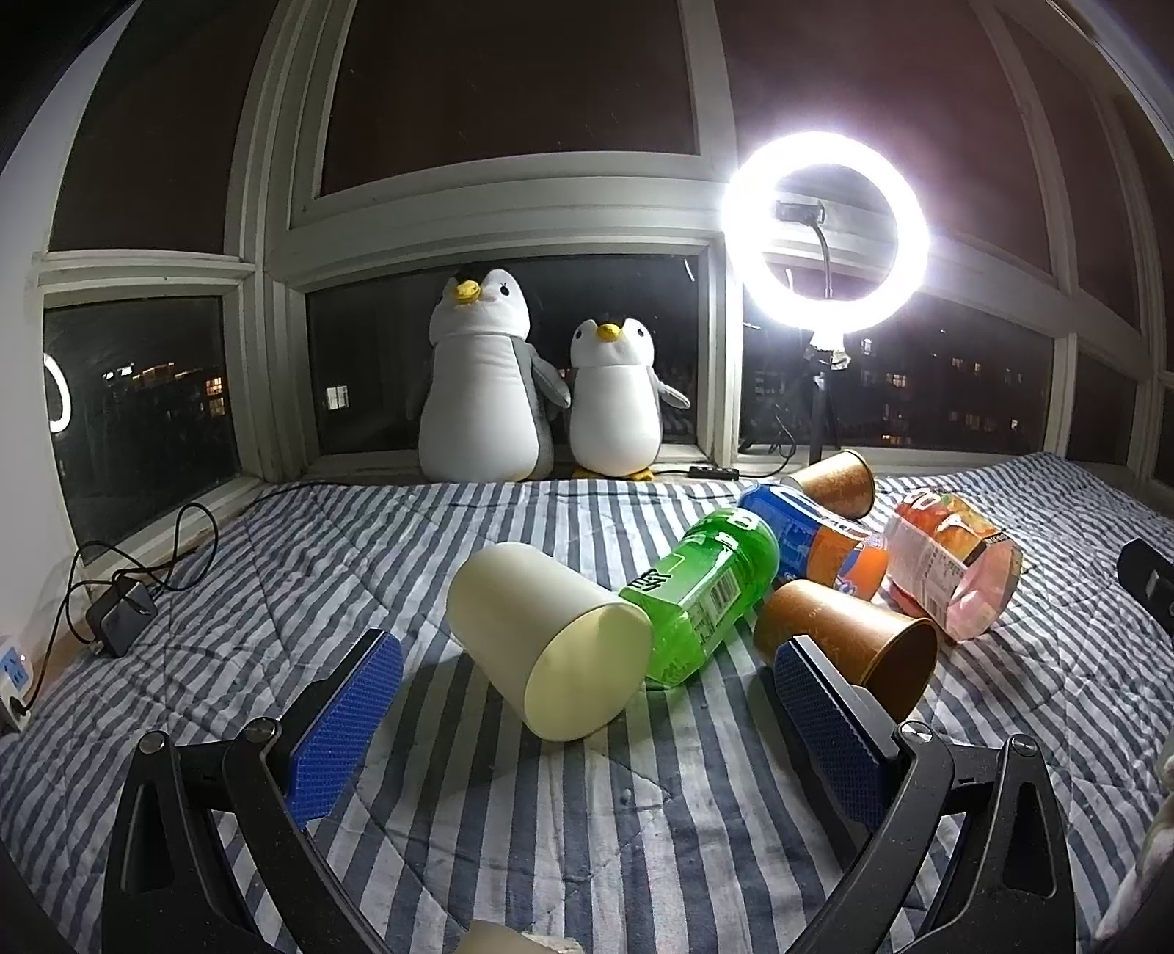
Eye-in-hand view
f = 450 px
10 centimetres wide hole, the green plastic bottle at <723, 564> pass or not yes
